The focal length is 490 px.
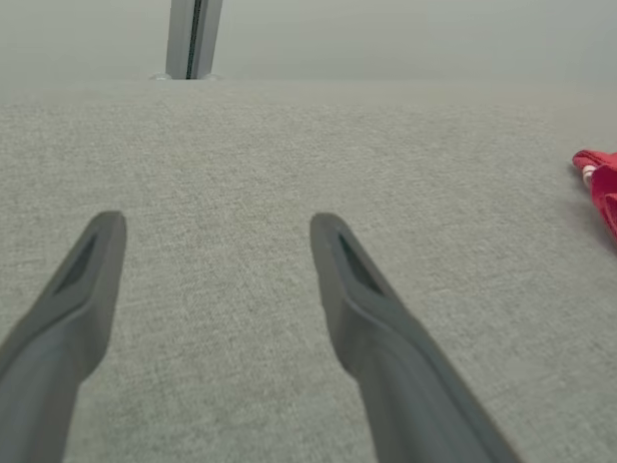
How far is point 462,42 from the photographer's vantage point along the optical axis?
772 mm

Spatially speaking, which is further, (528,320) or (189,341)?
(528,320)

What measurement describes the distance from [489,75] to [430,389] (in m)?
0.860

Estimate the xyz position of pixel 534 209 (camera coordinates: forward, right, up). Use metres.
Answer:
(0.258, 0.110, 0.011)

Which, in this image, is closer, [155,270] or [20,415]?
[20,415]

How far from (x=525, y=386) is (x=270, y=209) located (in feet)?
0.355

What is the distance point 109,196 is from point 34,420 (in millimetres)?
139

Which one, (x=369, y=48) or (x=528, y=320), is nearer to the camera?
(x=528, y=320)

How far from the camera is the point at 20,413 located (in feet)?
0.198

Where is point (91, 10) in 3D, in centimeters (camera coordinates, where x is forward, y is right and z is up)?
(50.5, -24.3, 24.9)

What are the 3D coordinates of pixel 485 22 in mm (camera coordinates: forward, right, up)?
(763, 267, 318)

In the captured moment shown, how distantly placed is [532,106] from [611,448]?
1.026 feet

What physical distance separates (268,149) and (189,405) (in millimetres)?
147

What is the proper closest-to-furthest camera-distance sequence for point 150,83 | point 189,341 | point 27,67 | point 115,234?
point 115,234
point 189,341
point 150,83
point 27,67

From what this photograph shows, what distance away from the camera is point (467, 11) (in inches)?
29.03

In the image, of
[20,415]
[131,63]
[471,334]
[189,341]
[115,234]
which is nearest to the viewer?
[20,415]

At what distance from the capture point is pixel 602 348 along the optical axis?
7.50 inches

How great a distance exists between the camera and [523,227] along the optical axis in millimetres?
241

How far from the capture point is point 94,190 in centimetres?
18.8

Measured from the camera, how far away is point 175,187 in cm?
20.2

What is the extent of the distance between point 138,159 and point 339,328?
159 millimetres

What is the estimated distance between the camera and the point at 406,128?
0.311 metres

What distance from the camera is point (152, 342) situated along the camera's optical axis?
0.142 meters
